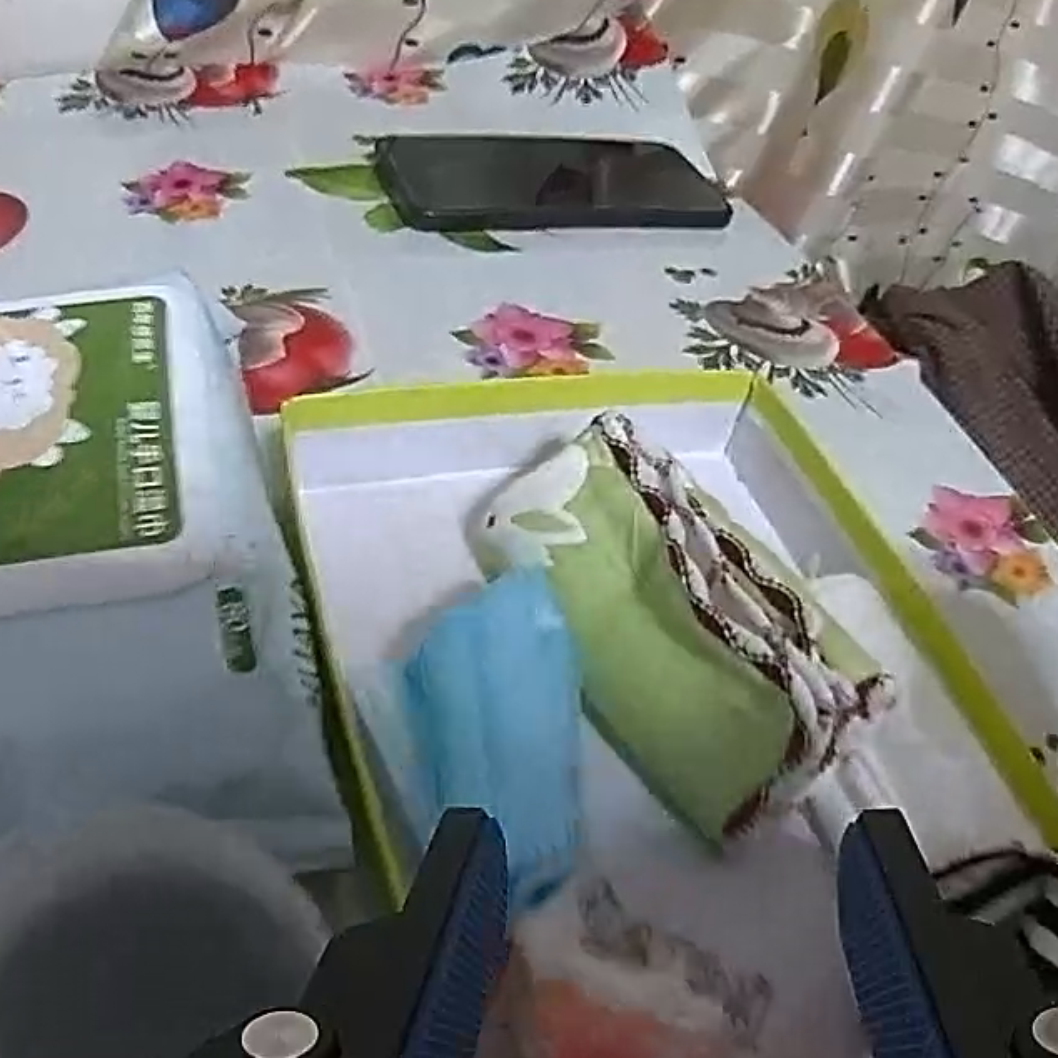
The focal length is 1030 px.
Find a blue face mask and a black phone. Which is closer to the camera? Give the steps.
Blue face mask: pixel (488, 726), depth ≈ 20.1 cm
Black phone: pixel (451, 184), depth ≈ 41.9 cm
Comparison: 20.1 < 41.9
Answer: blue face mask
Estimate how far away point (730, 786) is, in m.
0.224
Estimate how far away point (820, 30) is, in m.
0.569
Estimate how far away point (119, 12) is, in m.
0.418
